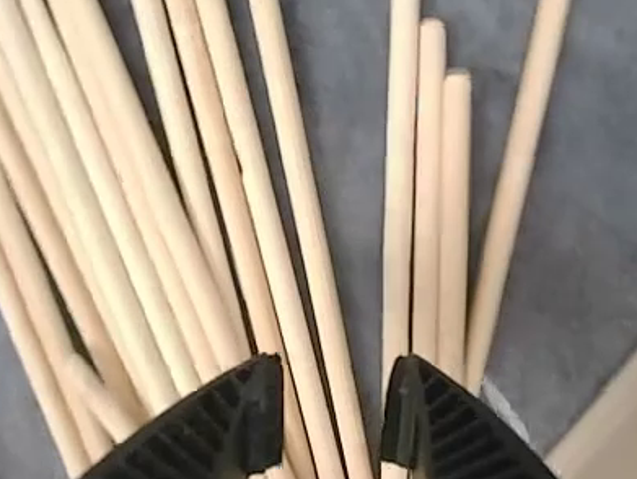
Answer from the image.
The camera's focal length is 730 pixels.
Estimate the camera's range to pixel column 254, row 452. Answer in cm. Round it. about 12 cm
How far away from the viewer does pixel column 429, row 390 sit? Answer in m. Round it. about 0.12 m
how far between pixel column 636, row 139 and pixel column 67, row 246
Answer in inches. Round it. about 5 in
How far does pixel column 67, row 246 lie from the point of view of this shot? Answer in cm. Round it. about 16 cm
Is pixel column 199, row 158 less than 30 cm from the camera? yes
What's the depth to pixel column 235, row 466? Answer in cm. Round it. about 11 cm
